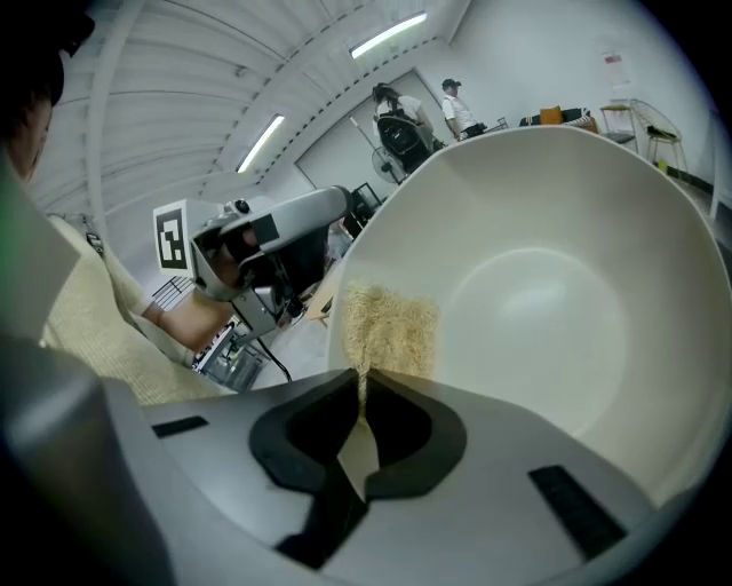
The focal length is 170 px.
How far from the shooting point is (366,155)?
11.269 feet

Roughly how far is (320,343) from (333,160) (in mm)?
4070

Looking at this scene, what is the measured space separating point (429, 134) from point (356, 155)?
3.311 meters

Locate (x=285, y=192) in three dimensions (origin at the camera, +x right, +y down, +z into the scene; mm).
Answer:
(-2173, -2529, 4125)

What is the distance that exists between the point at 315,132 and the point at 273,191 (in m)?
1.939

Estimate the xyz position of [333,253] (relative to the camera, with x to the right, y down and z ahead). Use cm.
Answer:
(-83.7, -84.9, 444.3)

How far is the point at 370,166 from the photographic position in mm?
3583

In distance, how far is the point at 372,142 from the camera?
324.3 centimetres

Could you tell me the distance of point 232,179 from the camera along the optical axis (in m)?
2.735

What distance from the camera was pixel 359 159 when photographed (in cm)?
351.8

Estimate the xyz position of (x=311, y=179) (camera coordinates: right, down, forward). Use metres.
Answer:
(-1.378, -2.744, 3.927)

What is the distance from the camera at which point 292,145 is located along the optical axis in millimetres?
3347

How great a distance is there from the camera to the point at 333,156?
11.587 feet

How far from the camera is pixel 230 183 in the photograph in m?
2.810

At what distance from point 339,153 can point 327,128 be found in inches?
25.87

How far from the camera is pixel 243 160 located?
2.060 m
